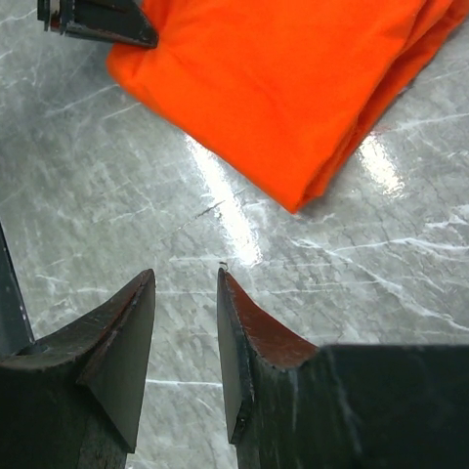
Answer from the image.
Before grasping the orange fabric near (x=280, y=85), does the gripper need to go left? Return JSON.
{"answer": false}

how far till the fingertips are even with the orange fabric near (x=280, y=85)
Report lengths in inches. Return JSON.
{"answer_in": 7.0}

